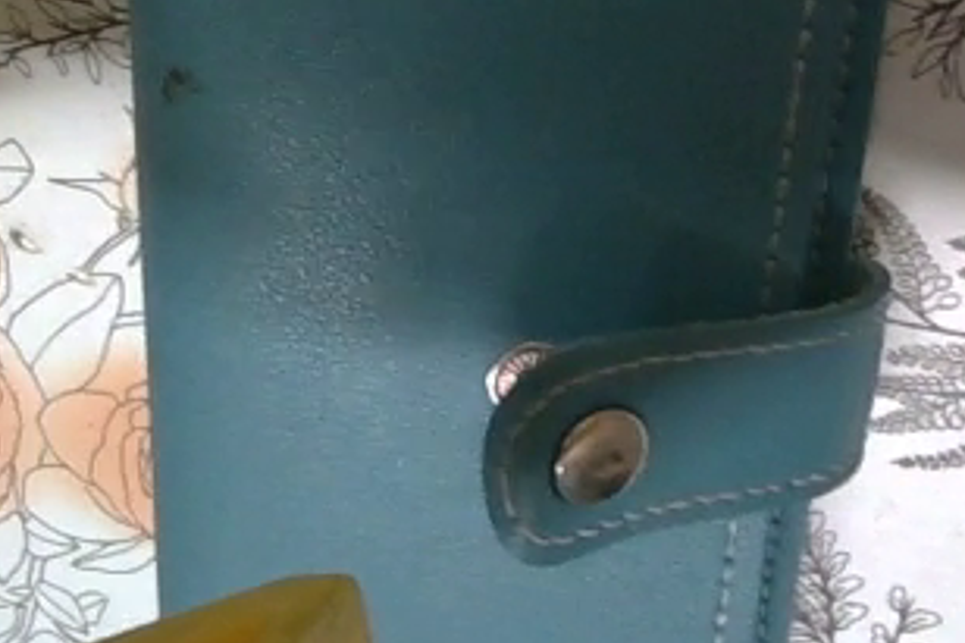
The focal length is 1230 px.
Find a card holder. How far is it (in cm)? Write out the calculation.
Position in the image: (505, 114)
Opposite edges: (149, 292), (881, 311)
Apparent size = sqrt((881 - 149)^2 + (311 - 292)^2) = 732 px
True size: about 7.5 cm
Distance from the camera = focal length * true size / apparent size = 1230 * 7.5 / 732 = 12.6 cm
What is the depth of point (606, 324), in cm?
12.3
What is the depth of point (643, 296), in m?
0.12
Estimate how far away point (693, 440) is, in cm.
11.8
